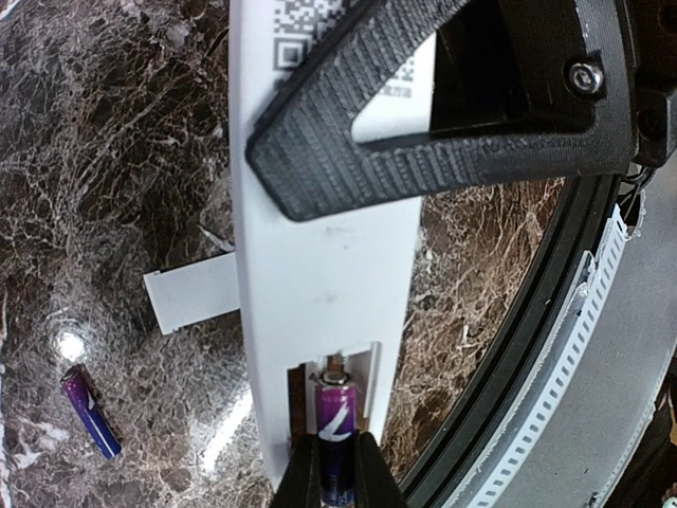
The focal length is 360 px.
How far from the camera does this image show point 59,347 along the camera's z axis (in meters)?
0.125

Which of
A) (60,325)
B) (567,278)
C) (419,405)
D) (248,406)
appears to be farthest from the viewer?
(567,278)

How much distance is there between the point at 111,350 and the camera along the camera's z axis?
0.134 meters

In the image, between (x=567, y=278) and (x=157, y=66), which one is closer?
(x=157, y=66)

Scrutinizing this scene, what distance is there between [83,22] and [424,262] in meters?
0.208

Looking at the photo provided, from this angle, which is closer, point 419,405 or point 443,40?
point 443,40

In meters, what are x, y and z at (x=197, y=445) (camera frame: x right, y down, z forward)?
(-0.064, 0.092, 0.151)

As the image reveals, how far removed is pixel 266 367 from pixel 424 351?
14.1 cm

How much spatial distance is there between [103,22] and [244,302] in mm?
149

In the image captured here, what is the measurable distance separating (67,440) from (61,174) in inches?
4.87

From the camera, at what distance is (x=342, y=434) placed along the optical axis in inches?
3.21

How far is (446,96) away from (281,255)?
0.060 metres

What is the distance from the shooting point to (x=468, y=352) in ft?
0.678

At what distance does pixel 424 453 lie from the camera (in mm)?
205

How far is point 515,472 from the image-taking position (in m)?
0.245

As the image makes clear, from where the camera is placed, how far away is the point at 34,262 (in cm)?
11.9

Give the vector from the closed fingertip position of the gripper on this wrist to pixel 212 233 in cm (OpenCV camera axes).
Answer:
(-5.2, -6.3, 5.5)

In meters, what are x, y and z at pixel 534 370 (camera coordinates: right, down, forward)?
(0.155, 0.087, 0.235)

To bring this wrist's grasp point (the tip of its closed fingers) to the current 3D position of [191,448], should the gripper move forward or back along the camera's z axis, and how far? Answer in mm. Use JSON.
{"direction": "forward", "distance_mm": 58}

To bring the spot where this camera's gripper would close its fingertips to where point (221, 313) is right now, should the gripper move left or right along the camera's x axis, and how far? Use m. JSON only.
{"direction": "left", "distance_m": 0.049}

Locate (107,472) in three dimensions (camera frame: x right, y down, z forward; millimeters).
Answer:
(-111, 108, 135)

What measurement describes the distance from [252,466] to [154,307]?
9.6 cm

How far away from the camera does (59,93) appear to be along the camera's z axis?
0.115 meters

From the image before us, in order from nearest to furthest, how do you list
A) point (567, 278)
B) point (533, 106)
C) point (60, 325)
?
point (533, 106) → point (60, 325) → point (567, 278)

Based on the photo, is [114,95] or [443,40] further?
[114,95]

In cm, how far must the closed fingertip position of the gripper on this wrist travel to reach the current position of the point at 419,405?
12.2

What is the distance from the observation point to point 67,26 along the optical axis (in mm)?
111
